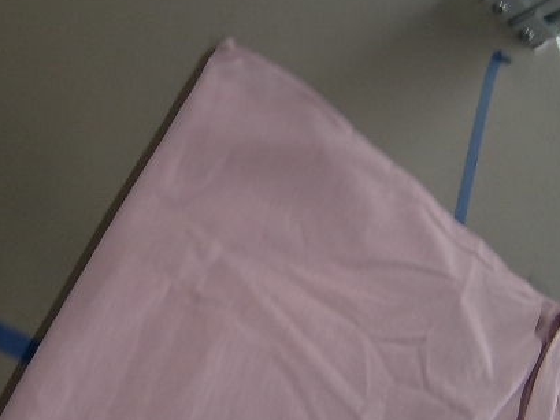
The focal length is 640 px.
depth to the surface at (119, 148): 10.4 in
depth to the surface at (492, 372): 14.5 in
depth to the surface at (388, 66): 14.7 in
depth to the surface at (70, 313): 9.4 in
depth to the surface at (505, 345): 15.0 in
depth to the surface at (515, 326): 15.3 in
